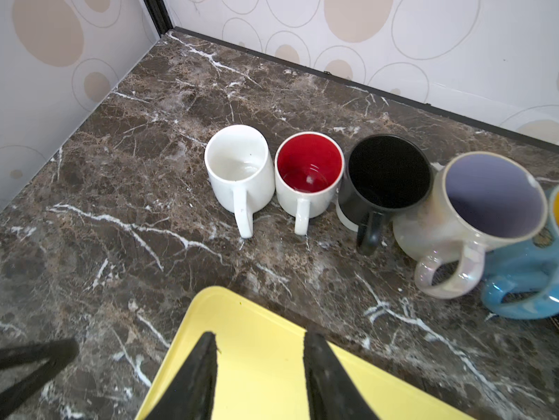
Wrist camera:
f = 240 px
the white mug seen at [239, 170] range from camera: 35.5cm
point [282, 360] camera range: 28.1cm
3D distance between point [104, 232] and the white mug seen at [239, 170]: 22.8cm
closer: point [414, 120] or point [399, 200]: point [399, 200]
